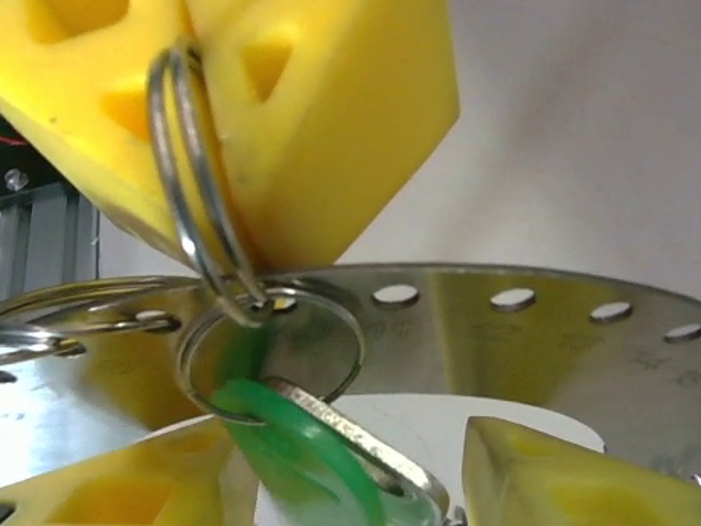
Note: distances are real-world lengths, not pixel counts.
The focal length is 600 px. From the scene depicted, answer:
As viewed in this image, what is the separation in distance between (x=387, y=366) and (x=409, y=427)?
200mm

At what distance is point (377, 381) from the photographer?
79mm

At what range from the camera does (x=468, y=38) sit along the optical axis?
405 millimetres

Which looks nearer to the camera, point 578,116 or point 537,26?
point 578,116

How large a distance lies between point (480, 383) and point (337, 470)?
0.90 inches

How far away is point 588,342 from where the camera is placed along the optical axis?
0.074 metres

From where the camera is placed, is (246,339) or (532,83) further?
(532,83)

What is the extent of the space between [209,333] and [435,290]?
0.026m

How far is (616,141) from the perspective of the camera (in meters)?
0.339

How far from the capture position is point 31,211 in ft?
1.209

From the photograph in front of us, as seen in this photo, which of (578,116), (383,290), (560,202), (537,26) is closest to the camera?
(383,290)

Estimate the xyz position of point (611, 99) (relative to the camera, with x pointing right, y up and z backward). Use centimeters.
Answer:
(15.9, 9.9, -35.7)

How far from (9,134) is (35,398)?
0.367 m

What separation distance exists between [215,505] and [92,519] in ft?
0.048

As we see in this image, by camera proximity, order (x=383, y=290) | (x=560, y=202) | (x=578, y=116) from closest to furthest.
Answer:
1. (x=383, y=290)
2. (x=560, y=202)
3. (x=578, y=116)

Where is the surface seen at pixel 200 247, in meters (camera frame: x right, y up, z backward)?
(-0.012, 0.001, -0.049)

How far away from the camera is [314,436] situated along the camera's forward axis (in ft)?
0.229

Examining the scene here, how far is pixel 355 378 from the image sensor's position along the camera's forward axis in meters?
0.077

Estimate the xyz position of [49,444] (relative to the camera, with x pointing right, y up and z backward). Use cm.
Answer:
(-4.3, -2.6, -8.8)

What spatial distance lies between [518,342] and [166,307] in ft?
0.137

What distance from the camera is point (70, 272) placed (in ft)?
1.107

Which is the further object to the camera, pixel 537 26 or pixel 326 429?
pixel 537 26

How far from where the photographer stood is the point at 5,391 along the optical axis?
0.077m
